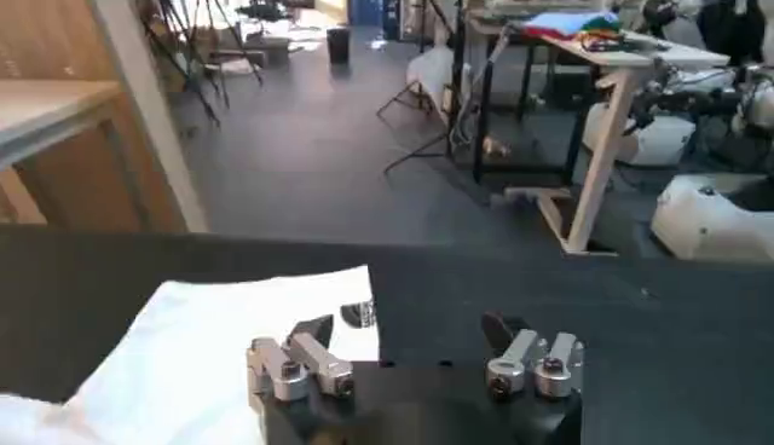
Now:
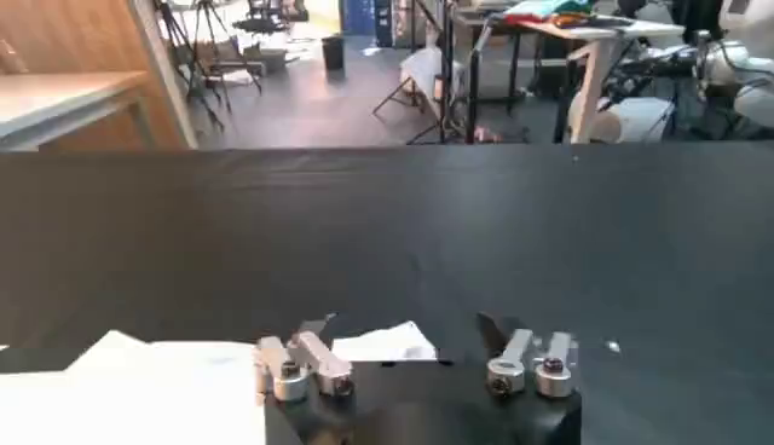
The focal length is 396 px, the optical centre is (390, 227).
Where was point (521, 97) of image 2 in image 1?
[533, 104]
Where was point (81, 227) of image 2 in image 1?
out of view
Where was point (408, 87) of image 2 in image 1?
[414, 89]
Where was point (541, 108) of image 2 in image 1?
[552, 117]
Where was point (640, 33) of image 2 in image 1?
[678, 61]
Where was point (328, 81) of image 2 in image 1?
[332, 75]
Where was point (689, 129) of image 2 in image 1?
[708, 151]
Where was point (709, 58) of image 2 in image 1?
[757, 95]
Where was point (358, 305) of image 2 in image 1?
out of view
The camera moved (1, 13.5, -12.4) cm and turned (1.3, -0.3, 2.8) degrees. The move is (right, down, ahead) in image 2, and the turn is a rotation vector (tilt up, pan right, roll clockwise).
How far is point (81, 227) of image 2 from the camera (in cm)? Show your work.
Match in image 1: out of view, so can't triangulate
Depth ≈ 37.2 cm
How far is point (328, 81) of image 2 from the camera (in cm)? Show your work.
Match in image 1: (332, 75)
Lens distortion: small
With the camera's turn undone = (332, 75) rotated by (-1.3, 0.3, -2.8) degrees = (328, 88)
Disparity in y = 88 − 81 = 7 px, too small to triangulate
Depth ≈ 451.2 cm
